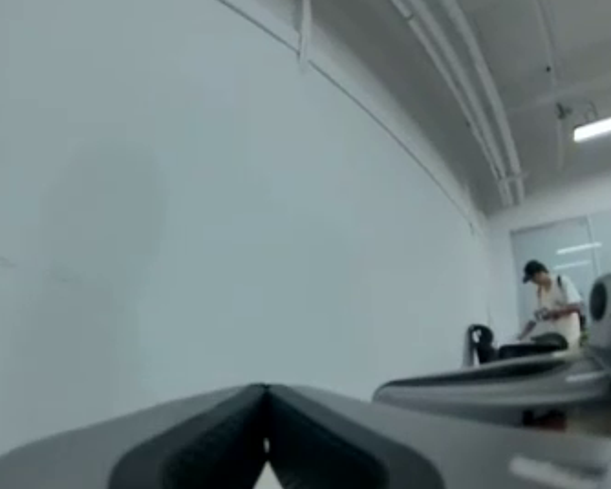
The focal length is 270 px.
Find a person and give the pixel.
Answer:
(549, 299)

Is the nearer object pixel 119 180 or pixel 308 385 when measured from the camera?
pixel 119 180

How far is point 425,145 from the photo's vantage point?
7.008 feet

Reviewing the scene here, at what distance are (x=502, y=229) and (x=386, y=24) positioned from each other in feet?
9.731

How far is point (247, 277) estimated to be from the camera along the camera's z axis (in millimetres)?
652

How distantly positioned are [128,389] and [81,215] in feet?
1.121

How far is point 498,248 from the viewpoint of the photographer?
348.5 centimetres

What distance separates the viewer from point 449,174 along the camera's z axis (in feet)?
7.921

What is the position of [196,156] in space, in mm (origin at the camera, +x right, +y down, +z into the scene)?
(-254, -214, 605)

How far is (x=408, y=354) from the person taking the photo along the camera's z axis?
1.231 meters

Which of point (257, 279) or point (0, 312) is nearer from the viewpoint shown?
point (0, 312)

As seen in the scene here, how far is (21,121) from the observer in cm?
32.5

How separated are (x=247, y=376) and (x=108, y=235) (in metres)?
0.442

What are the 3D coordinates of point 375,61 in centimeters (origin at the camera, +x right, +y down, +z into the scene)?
(54.8, -131.5, 180.6)

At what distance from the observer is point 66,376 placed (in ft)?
1.081

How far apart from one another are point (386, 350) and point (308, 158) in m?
0.808

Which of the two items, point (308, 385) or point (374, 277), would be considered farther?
point (374, 277)

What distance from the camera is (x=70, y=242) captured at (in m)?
0.377
